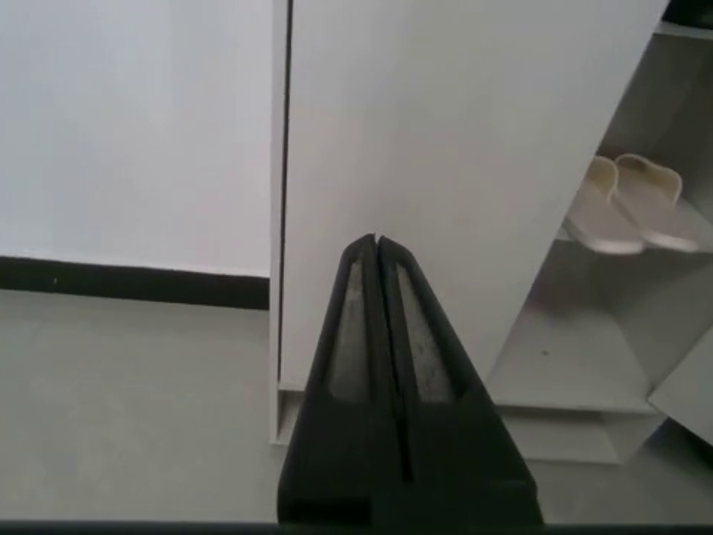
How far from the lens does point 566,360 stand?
64.4 cm

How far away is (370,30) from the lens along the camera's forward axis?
30.4 cm

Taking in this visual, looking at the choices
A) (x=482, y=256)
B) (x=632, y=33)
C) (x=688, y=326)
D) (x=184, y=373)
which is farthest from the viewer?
(x=184, y=373)

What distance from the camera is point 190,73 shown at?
0.57 meters

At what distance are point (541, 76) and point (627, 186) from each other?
28.8cm

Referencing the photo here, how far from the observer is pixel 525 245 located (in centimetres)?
42.6

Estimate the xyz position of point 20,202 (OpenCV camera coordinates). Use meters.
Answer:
(-0.483, -0.093, 0.677)

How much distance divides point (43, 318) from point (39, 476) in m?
0.26

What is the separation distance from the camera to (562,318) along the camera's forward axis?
27.35 inches

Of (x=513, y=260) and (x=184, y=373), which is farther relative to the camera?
(x=184, y=373)

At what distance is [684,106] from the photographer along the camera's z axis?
24.10 inches

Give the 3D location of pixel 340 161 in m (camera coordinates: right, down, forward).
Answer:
(-0.012, -0.078, 0.359)

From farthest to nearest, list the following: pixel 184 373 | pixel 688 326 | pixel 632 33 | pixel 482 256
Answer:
pixel 184 373 > pixel 688 326 > pixel 482 256 > pixel 632 33

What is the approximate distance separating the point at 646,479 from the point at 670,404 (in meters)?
0.18

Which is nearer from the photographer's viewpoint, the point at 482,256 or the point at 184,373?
the point at 482,256

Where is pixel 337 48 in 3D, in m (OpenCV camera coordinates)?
(-0.012, -0.139, 0.309)

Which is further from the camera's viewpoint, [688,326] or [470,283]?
[688,326]

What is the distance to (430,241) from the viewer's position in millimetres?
415

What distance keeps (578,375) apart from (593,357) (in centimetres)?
4.1

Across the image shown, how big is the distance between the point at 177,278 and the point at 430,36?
58.2 centimetres

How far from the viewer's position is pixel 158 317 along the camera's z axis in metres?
0.77

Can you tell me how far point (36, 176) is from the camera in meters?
0.65

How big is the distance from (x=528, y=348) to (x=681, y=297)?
183mm
